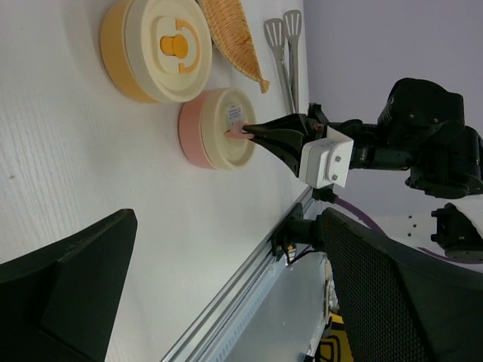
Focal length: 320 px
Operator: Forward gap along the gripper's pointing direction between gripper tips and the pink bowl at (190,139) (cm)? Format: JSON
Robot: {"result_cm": 23.3}
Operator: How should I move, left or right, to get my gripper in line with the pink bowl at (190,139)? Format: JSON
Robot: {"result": "left"}
